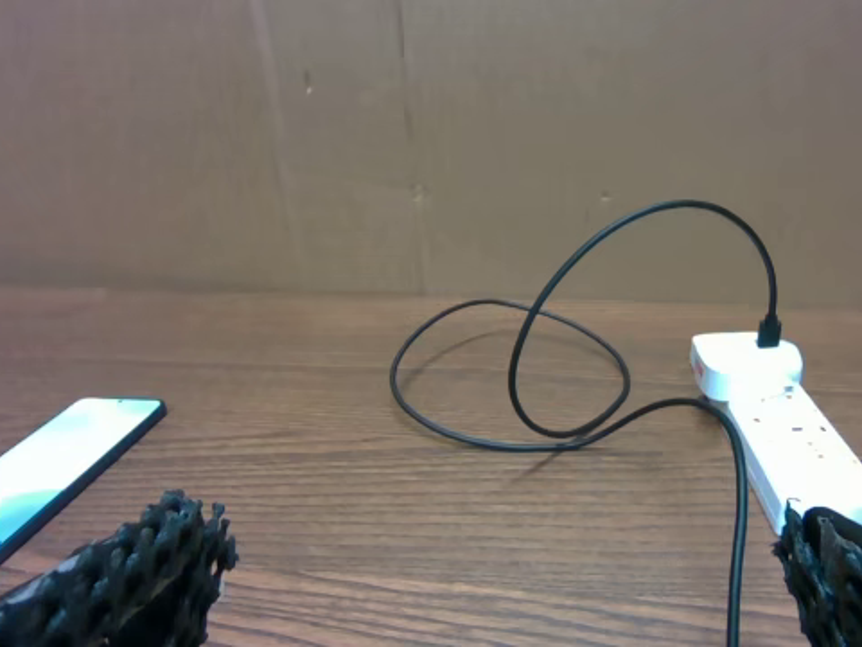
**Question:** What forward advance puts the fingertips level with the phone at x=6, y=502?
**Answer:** 20.1 centimeters

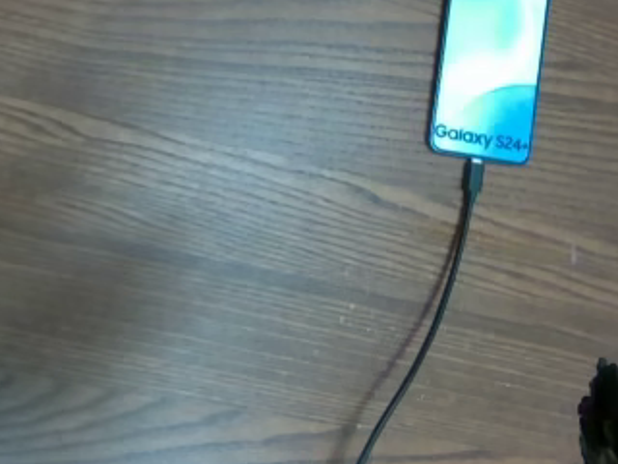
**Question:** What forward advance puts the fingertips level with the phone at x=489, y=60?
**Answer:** 35.1 centimeters

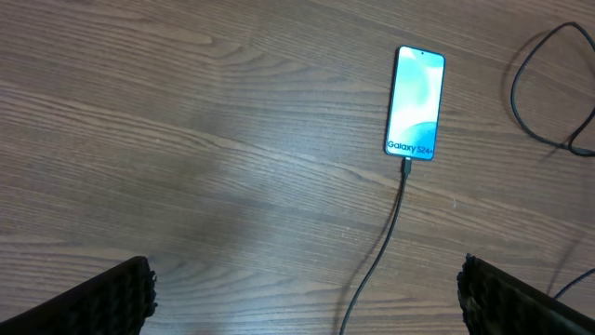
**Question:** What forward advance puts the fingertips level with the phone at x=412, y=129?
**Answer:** 33.8 centimeters

